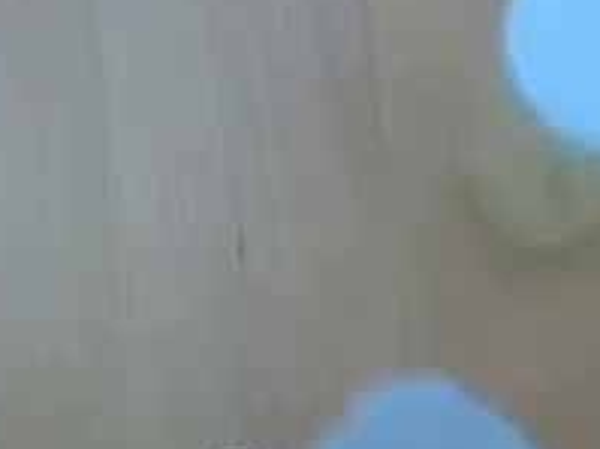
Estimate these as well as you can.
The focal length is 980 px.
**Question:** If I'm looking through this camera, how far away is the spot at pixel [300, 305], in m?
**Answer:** About 0.160 m.

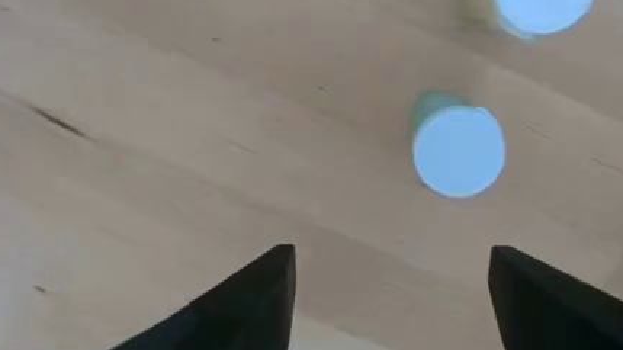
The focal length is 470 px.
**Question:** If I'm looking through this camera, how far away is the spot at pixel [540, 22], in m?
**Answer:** About 0.114 m.

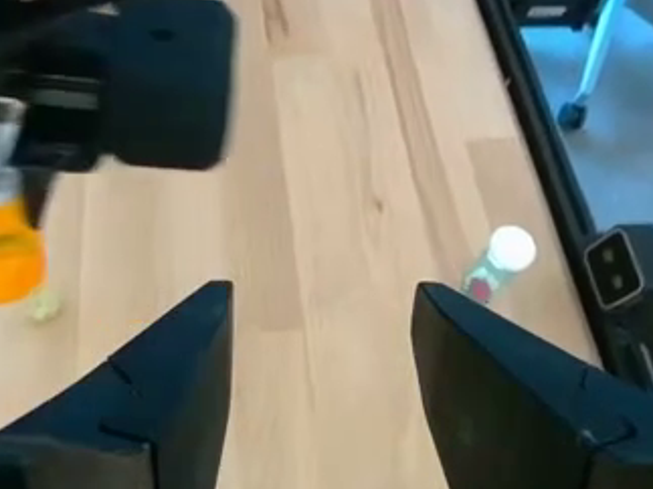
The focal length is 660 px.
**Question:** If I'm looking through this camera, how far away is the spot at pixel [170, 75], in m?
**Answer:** About 0.188 m.

